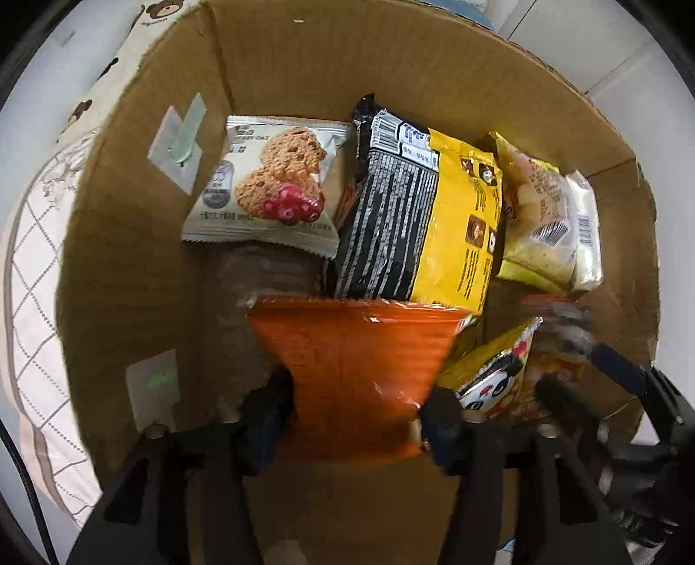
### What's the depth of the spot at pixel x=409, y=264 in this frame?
13.1 centimetres

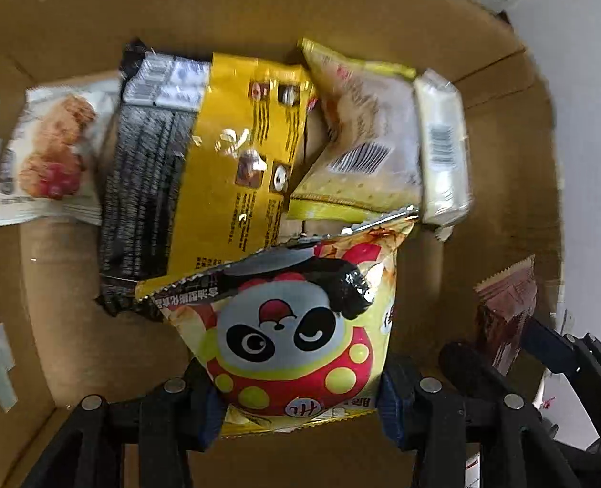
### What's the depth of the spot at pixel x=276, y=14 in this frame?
11.9 centimetres

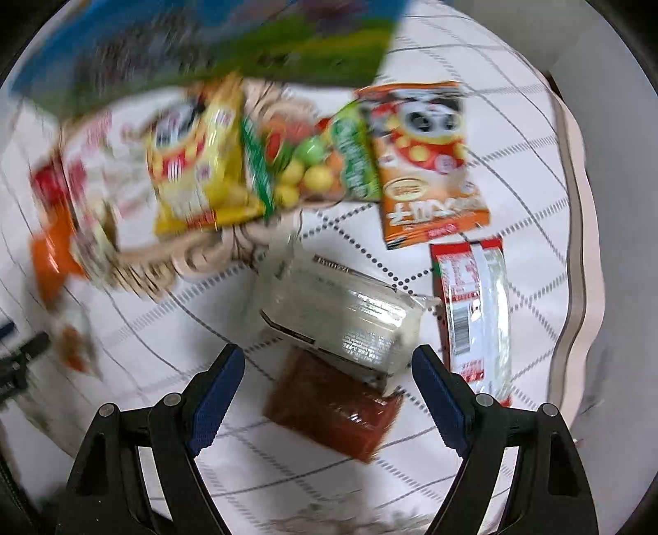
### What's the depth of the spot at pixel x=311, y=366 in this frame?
15.6 centimetres

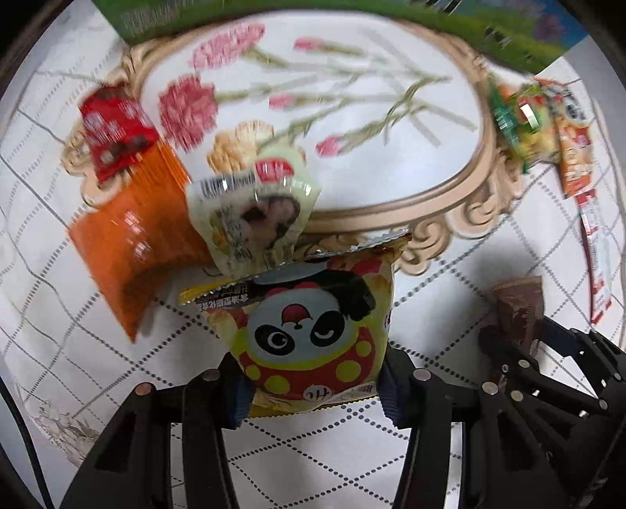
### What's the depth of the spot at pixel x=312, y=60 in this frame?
8.7 centimetres

